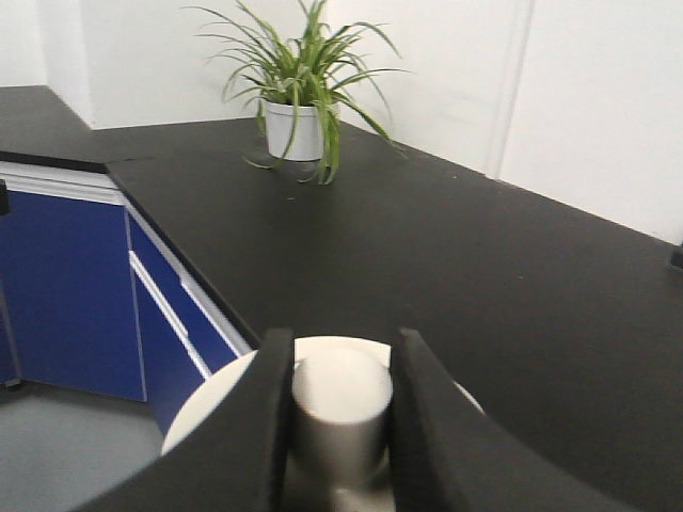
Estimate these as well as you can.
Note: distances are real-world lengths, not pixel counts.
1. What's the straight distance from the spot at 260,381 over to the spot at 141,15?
57.3 inches
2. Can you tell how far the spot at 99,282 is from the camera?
52.0 inches
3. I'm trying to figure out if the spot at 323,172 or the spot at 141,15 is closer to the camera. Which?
The spot at 323,172
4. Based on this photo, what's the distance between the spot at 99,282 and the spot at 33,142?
14.5 inches
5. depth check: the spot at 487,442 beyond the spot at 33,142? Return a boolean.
False
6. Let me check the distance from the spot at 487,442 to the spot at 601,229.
38.7 inches
